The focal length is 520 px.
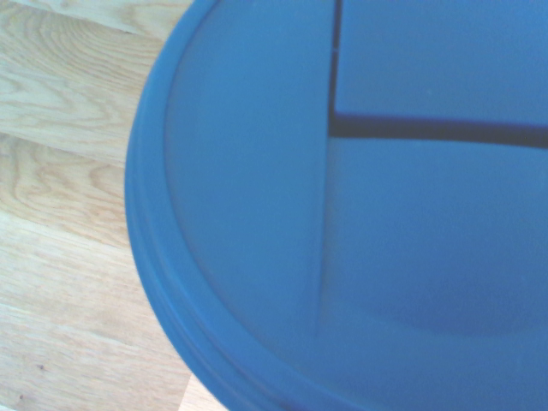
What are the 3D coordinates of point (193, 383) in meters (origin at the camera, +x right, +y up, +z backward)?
(-0.044, -0.100, -0.285)

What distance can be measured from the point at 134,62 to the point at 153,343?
0.191m

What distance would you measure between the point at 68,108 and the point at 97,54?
0.149ft

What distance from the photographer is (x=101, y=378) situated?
28.6 cm

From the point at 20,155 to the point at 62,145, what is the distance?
0.027 metres

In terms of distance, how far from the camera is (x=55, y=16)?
37.6 cm

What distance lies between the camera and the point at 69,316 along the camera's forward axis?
0.298m

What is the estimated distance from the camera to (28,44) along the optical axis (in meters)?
0.367

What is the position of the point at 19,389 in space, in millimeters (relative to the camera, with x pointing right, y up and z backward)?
(-139, -102, -284)

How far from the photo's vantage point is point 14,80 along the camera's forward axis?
356 mm

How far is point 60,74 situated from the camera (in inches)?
14.09

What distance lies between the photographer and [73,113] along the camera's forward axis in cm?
34.7

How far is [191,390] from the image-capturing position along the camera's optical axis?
28.5 centimetres

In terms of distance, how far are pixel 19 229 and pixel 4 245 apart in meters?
0.012

